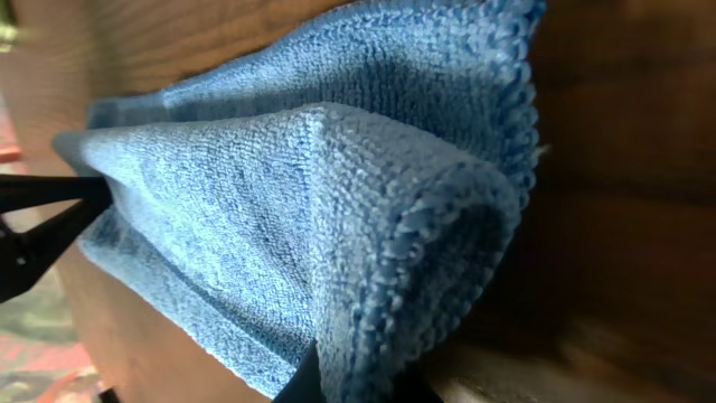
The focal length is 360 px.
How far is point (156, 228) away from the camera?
18.8 centimetres

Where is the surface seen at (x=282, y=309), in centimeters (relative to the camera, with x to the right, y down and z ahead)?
(-2.5, 3.7, 12.3)

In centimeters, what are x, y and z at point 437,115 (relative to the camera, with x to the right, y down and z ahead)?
(1.6, -1.6, 7.1)

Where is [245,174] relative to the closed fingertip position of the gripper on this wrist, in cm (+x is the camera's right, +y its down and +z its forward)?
(-3.2, -4.2, 1.1)

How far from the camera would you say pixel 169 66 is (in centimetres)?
15.0

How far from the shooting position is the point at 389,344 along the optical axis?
0.065m

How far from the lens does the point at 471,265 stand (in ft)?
0.224

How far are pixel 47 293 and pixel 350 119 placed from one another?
134.6 cm

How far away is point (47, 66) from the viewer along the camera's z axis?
1.049ft

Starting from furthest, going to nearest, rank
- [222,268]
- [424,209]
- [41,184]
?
[41,184], [222,268], [424,209]

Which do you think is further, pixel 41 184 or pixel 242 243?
pixel 41 184

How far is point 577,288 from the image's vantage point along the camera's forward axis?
62 millimetres

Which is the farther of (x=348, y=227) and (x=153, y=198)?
(x=153, y=198)

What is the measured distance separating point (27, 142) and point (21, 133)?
0.038 m

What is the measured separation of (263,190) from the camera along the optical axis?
0.338 feet

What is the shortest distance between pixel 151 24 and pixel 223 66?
0.198ft

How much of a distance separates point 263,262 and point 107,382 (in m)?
0.721

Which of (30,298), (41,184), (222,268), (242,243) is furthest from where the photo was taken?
(30,298)

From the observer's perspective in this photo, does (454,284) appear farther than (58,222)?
No

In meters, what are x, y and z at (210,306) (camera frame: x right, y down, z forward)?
(-0.064, 0.048, 0.162)

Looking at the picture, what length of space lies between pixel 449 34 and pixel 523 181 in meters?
0.029

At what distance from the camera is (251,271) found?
12.9 centimetres

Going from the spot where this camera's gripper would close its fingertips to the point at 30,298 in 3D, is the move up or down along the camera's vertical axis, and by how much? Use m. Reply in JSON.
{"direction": "down", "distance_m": 0.247}

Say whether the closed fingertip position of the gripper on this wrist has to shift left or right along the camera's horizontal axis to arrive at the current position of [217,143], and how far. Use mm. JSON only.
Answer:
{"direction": "left", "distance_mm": 42}

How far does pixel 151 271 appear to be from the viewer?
0.202 meters

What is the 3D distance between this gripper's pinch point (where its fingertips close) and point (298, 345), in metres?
0.036
